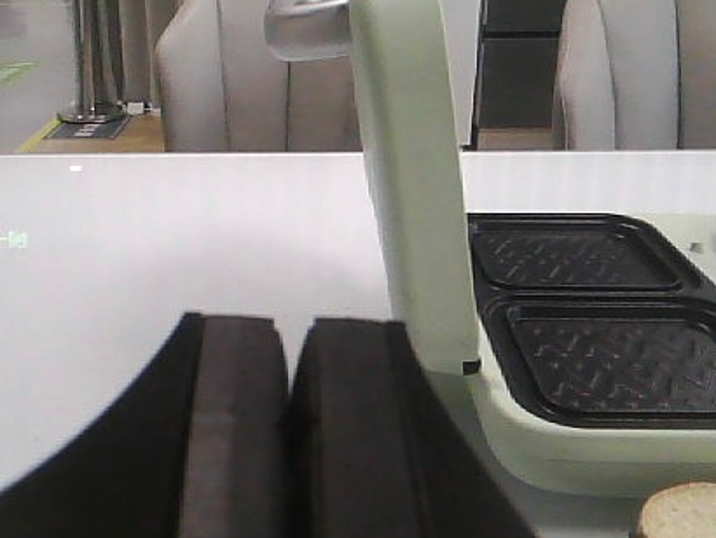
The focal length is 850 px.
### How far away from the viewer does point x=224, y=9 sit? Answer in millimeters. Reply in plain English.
The camera is separated from point x=224, y=9 by 1515 mm.

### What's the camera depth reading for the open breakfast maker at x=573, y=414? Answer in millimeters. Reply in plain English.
Seen from the camera, the open breakfast maker at x=573, y=414 lies at a depth of 385 mm.

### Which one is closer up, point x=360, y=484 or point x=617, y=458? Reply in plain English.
For point x=360, y=484 versus point x=617, y=458, closer to the camera is point x=360, y=484.

